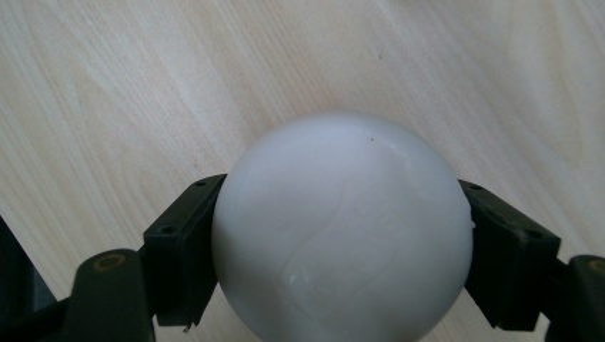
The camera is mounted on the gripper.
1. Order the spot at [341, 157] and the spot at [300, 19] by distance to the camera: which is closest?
spot at [341, 157]
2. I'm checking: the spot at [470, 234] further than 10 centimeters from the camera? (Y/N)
N
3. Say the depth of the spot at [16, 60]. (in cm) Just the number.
13.7
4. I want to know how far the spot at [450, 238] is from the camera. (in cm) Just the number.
7.0
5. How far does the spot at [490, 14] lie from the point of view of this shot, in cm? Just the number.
12.6
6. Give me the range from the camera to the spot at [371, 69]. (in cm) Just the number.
13.1
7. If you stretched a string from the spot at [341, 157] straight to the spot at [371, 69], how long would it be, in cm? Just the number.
7.7
